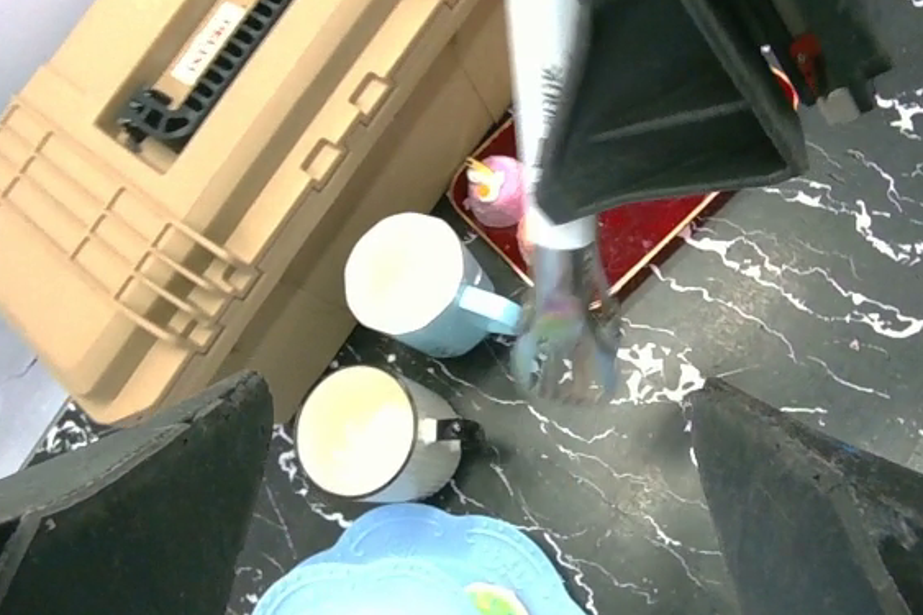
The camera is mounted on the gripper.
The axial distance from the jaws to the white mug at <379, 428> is 14.5 cm.
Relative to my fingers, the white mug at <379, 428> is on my left.
